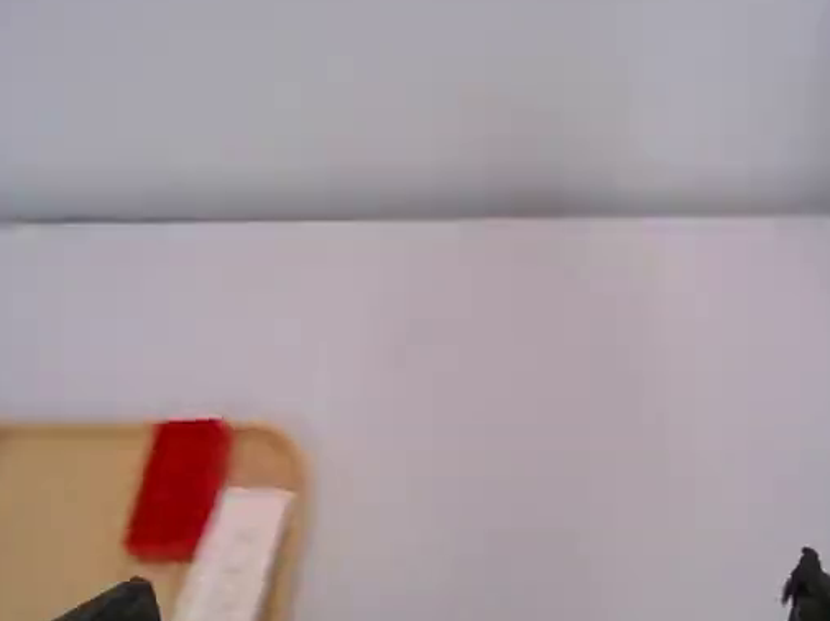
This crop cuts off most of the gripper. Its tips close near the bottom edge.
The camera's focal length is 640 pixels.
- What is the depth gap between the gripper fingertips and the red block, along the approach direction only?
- Roughly 6.6 inches ahead of the tips.
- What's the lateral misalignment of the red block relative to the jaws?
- About 5.2 inches left, I think.
